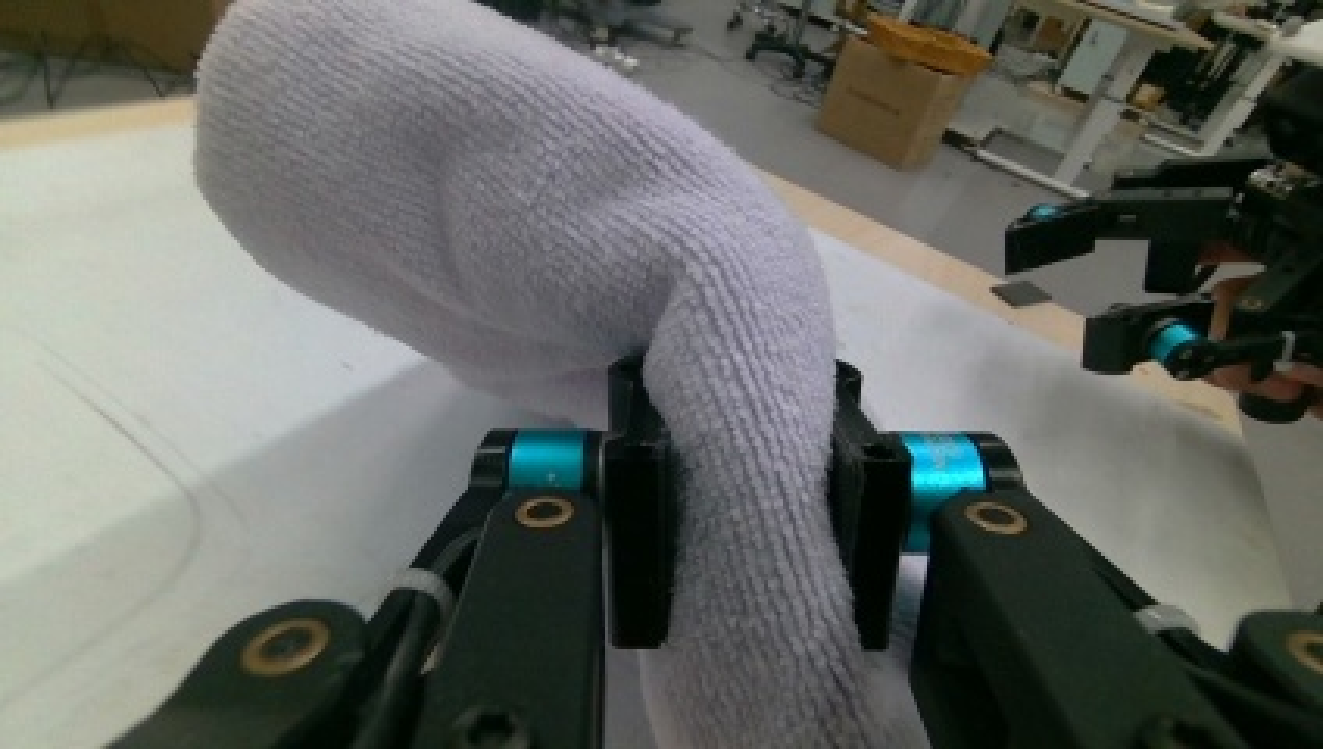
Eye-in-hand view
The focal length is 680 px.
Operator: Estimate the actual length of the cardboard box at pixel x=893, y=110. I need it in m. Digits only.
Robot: 0.479
